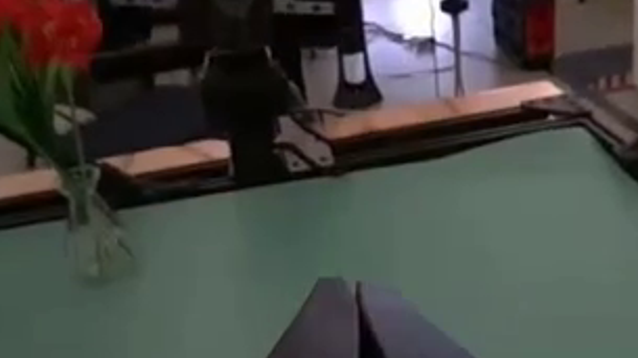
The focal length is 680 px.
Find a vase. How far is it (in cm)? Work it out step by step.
Pixel: (101, 254)
Opposite edges: (68, 231), (116, 215)
Size in the image = √((116 − 68)² + (231 − 215)²) = 51 px
Actual size ≈ 4.6 cm
Depth = focal length × actual size / size in the image = 680 × 4.6 / 51 = 61.3 cm
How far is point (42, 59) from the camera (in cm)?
47.1
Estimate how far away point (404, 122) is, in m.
0.837
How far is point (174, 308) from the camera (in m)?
0.579
